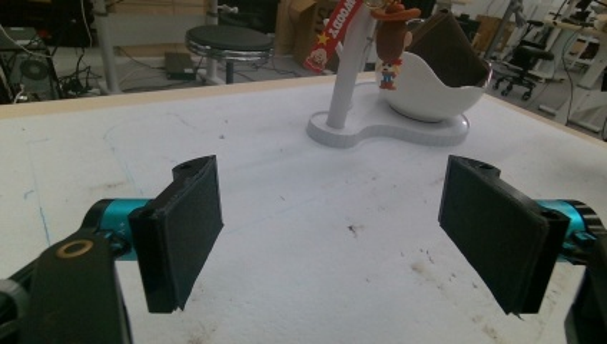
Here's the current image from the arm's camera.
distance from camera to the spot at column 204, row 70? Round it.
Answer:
205 cm.
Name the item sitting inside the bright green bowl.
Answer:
The bowl is white, with a brown item inside.
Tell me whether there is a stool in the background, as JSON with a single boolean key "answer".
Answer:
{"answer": true}
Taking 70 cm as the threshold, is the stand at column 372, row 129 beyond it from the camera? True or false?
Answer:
False.
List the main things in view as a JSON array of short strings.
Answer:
["gripper fingers", "white tabletop", "white stand", "white bowl", "brown item in the bowl", "hanging character keychain", "red strap", "round stool", "office chair", "cables"]
